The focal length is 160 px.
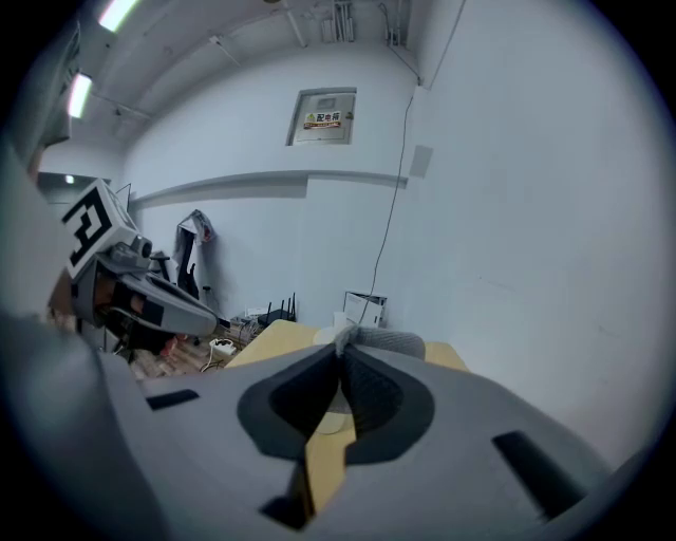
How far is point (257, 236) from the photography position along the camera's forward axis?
120.3 cm

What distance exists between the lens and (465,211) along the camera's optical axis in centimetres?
44.9

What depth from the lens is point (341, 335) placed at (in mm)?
105

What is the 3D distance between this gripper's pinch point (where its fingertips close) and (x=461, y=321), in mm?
513

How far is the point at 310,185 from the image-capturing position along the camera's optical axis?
1.000 meters

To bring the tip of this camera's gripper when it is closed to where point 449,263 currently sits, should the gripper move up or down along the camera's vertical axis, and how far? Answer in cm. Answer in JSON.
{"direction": "up", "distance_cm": 6.4}

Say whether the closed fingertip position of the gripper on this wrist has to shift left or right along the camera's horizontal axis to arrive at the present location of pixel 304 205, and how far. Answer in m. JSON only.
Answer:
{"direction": "left", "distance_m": 0.232}

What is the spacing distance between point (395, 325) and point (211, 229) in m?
1.730

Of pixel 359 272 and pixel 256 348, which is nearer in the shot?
pixel 256 348

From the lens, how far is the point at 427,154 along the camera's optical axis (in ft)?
2.395

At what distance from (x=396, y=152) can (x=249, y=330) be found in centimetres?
156.0

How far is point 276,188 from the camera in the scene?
1.126 m

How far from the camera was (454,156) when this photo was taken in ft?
1.600

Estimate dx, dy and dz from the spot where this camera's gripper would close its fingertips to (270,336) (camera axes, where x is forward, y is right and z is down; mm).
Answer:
(315, -195, 152)

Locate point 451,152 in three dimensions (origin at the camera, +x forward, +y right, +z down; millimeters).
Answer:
(509, 474, -484)

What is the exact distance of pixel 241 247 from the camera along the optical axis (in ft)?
4.065

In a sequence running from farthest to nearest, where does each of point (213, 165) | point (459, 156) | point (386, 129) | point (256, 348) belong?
point (213, 165), point (386, 129), point (459, 156), point (256, 348)

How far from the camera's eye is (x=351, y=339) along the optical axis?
0.104 meters

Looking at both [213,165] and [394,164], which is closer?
[394,164]

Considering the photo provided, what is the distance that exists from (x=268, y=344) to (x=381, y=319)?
2.748 feet

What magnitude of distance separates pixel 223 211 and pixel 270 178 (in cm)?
57.1

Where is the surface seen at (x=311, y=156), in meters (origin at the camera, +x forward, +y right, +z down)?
(0.924, -0.191, -0.725)

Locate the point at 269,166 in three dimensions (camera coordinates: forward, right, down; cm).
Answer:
(96.7, -49.7, -70.9)

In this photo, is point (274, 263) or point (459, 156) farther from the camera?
point (274, 263)

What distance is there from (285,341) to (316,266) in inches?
27.80

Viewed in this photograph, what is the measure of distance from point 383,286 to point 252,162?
4.329 ft

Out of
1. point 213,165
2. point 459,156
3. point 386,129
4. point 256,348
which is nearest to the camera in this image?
point 256,348
